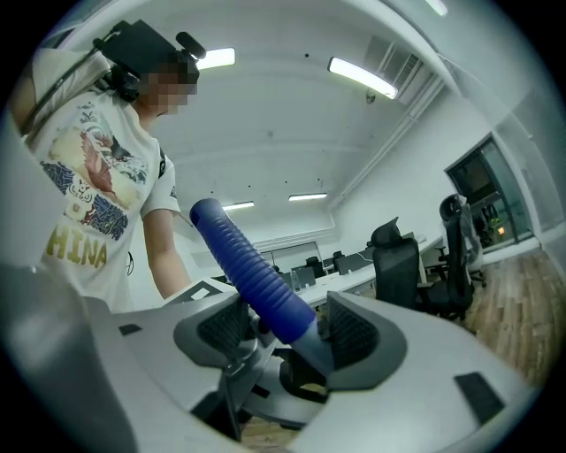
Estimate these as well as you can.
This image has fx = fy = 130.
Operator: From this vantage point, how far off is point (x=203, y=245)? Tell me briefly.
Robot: That's 4.60m.
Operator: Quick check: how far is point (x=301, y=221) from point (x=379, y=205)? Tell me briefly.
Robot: Around 2.74m, point to point.
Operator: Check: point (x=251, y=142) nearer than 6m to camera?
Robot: Yes.
